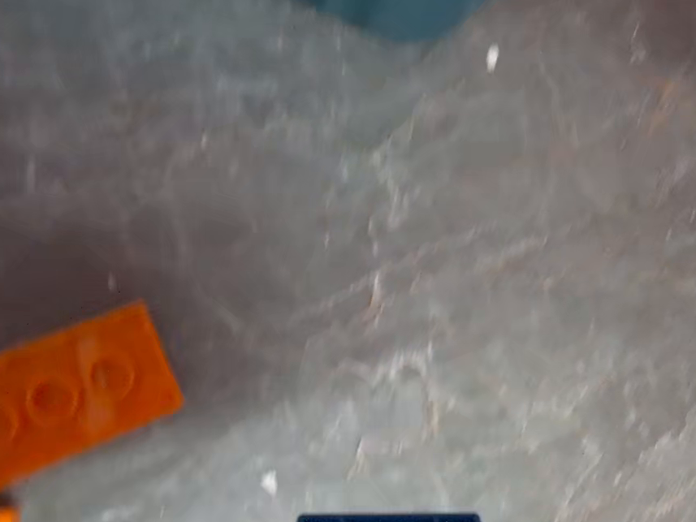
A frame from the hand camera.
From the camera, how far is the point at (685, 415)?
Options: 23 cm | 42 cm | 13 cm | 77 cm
23 cm
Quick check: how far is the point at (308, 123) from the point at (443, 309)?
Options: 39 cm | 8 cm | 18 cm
8 cm
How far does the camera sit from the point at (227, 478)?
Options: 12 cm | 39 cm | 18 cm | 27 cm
18 cm
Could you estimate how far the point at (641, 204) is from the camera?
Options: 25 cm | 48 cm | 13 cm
25 cm
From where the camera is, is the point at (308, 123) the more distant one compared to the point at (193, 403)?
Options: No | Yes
Yes
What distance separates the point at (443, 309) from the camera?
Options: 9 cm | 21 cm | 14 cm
21 cm
